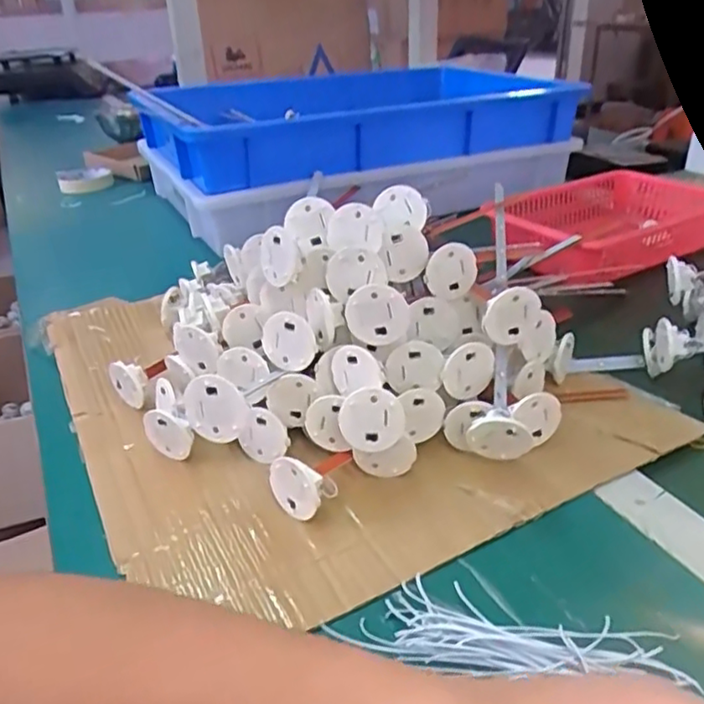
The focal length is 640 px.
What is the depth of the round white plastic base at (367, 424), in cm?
38.2
